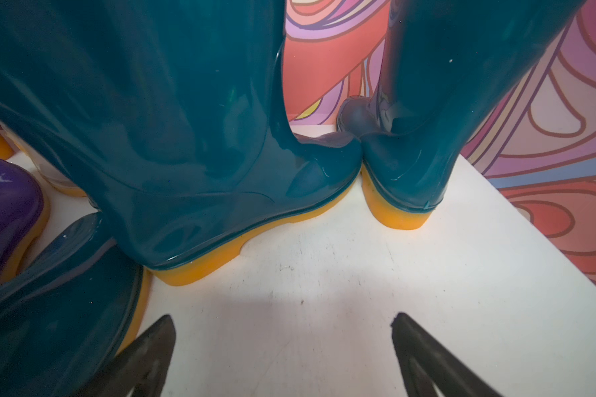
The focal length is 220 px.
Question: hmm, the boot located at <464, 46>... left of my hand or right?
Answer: right

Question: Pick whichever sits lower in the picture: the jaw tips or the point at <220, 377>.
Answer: the point at <220, 377>

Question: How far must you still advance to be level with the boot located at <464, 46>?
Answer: 9.6 centimetres

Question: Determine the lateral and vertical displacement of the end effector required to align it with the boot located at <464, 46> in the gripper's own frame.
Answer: right by 10.6 centimetres, up by 10.4 centimetres

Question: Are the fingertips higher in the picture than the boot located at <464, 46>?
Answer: no

